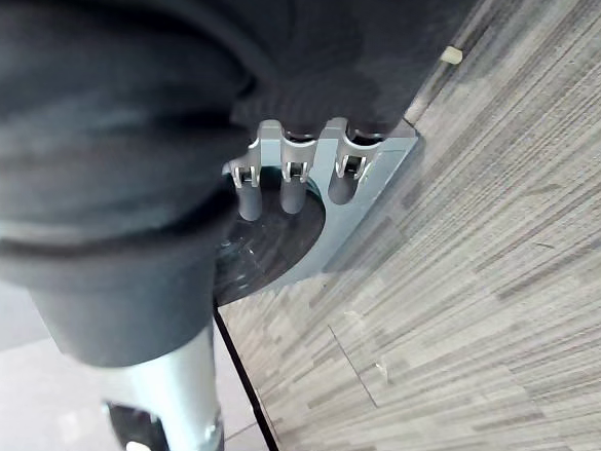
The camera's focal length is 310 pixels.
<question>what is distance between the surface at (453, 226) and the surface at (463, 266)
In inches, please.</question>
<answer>3.5 in</answer>
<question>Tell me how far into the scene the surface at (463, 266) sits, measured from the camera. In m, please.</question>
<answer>0.674 m</answer>
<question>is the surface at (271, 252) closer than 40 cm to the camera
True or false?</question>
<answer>false</answer>
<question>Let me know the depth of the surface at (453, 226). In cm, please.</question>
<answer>67.6 cm</answer>
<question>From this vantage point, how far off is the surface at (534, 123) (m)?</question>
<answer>0.537 m</answer>
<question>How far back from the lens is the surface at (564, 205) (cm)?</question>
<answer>52.3 cm</answer>
